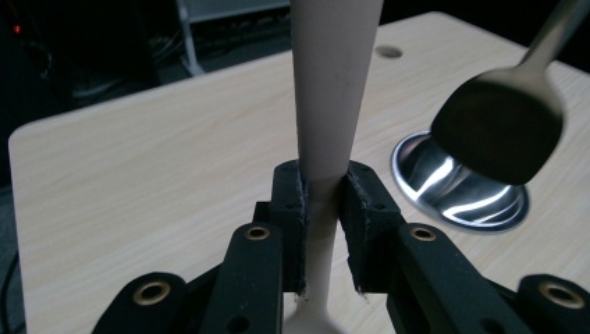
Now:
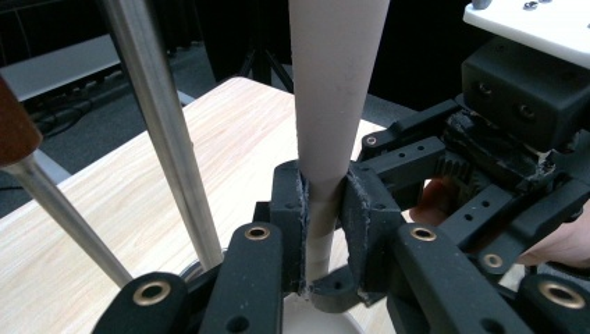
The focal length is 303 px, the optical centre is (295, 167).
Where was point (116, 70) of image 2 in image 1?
[268, 16]
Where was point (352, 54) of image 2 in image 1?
moved
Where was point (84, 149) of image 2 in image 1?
hidden
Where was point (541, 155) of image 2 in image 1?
out of view
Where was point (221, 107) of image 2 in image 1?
[425, 33]
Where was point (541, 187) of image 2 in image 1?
out of view
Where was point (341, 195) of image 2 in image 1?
moved
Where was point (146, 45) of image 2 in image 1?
out of view
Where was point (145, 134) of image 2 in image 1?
hidden
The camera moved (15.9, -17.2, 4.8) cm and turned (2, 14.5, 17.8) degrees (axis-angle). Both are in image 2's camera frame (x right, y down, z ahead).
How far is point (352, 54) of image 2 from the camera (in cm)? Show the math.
In image 1: it moved, so can't triangulate
Depth by eye ≈ 6.1 cm
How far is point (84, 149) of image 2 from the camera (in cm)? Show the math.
In image 1: hidden, so can't triangulate
Depth by eye ≈ 149.1 cm
